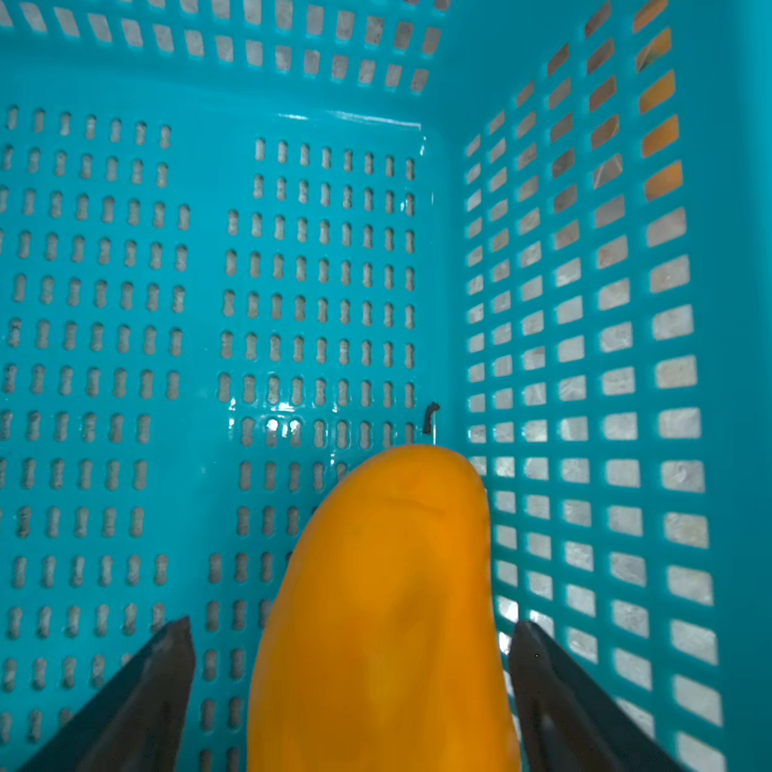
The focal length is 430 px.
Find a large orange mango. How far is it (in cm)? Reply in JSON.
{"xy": [377, 682], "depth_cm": 10.5}
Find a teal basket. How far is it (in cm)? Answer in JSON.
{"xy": [141, 248], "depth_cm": 16.2}
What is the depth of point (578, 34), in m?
0.124
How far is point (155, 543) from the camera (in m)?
0.154
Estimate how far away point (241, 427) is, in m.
0.163
